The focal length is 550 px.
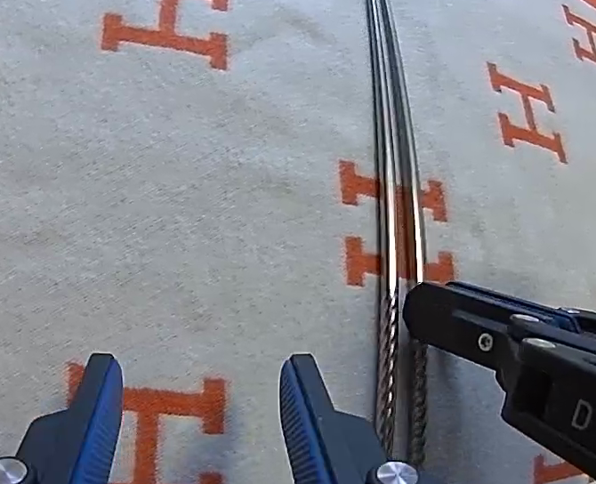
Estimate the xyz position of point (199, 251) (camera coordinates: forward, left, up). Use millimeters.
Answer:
(165, 30, -3)

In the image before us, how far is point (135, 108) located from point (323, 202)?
7.0cm

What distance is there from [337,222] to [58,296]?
94mm

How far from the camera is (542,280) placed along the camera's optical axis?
22.1 centimetres

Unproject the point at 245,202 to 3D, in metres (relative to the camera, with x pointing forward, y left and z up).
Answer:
(0.176, 0.017, 0.013)

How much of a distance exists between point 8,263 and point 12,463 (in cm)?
8.3

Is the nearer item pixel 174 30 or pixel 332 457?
pixel 332 457

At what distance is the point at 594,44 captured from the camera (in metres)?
0.307

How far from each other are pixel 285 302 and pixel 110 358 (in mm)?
70

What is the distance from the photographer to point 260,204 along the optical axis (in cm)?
17.8

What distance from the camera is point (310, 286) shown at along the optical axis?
17.7 centimetres

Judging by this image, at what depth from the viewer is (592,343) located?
0.117 metres

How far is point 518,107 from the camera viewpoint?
0.812ft

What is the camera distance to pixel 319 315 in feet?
0.574

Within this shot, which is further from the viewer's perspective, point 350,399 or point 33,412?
point 350,399

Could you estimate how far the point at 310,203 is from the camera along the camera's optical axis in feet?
0.608

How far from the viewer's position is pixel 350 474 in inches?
3.29

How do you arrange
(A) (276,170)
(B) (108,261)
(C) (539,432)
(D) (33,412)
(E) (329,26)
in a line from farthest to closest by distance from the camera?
(E) (329,26), (A) (276,170), (B) (108,261), (D) (33,412), (C) (539,432)

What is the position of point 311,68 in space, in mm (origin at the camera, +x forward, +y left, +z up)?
(203, -7, 66)

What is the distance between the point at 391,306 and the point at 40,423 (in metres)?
0.125

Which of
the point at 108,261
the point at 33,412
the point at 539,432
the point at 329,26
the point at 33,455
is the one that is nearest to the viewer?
the point at 33,455

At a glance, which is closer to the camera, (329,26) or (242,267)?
(242,267)

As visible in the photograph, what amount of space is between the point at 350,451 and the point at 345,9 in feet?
0.615
